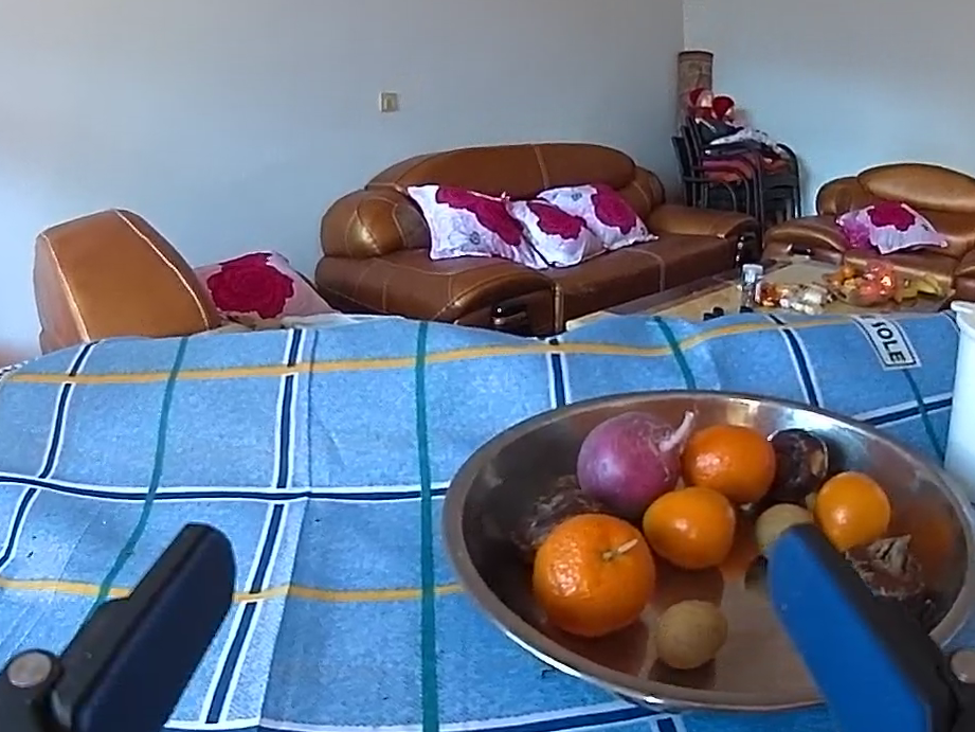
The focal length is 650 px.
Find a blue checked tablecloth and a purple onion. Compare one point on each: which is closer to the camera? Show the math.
Blue checked tablecloth: at (265, 469), depth ≈ 34.1 cm
Purple onion: at (625, 469), depth ≈ 28.6 cm
Compare the depths: 28.6 < 34.1
Closer: purple onion
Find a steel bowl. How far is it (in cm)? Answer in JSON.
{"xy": [492, 485], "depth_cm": 29.6}
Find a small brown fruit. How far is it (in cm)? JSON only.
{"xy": [690, 634], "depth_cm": 20.4}
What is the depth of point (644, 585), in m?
0.222
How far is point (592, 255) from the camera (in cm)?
271.3
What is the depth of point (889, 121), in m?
3.356
